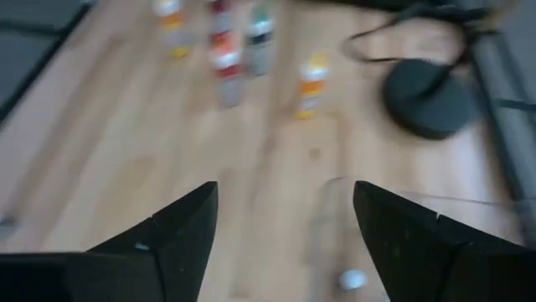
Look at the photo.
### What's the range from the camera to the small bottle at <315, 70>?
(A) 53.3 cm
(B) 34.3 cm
(B)

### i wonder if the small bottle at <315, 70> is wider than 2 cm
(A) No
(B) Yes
(B)

